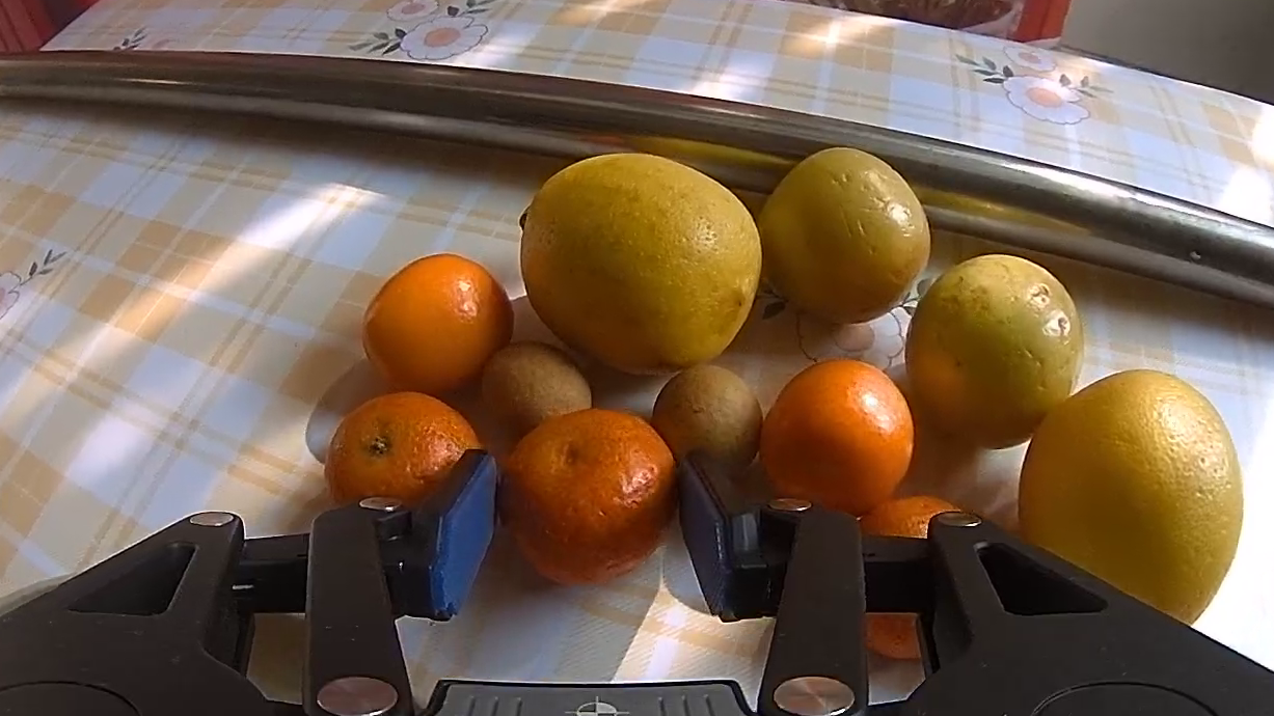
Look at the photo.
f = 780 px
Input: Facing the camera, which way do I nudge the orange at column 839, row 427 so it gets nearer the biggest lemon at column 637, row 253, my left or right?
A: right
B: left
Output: A
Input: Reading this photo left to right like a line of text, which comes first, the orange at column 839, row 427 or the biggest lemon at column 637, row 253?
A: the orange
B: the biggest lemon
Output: B
